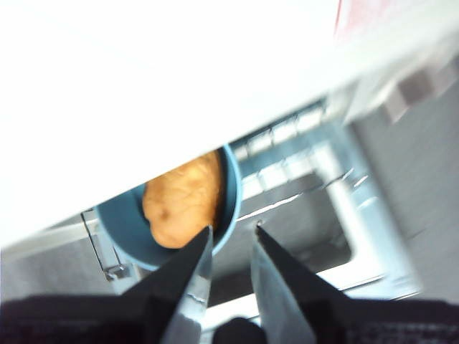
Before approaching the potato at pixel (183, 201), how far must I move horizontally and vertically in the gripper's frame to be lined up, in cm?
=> Go 3.8 centimetres left and 3.5 centimetres down.
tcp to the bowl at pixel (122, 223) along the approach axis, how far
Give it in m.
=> About 0.113 metres along the axis.
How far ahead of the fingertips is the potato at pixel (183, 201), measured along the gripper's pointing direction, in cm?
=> Around 9.9 centimetres to go.
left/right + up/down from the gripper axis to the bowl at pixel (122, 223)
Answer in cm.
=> Go 9.0 centimetres left and 6.2 centimetres down.
